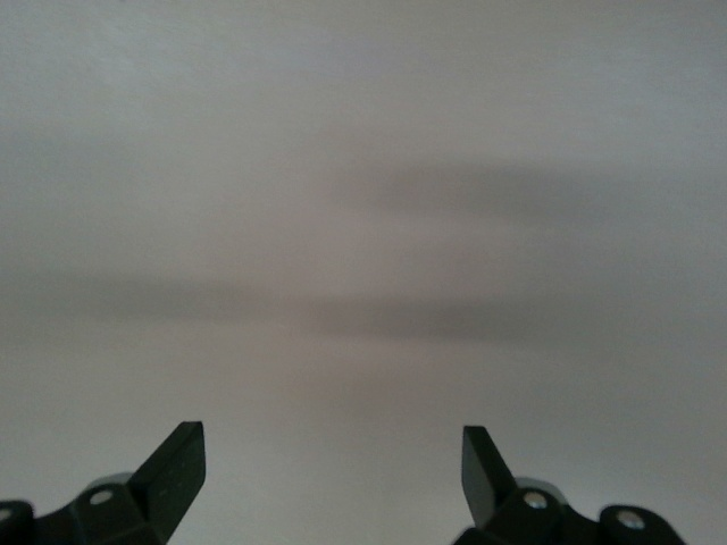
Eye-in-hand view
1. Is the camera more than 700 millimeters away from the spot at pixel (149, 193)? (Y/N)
N
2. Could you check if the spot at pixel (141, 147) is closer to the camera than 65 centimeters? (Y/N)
Y
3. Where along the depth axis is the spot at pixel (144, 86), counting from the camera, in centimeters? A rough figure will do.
27
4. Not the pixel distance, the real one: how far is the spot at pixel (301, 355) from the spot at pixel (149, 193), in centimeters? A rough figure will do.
16
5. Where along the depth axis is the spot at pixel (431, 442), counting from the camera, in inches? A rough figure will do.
14
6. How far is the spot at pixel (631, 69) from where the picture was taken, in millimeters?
270
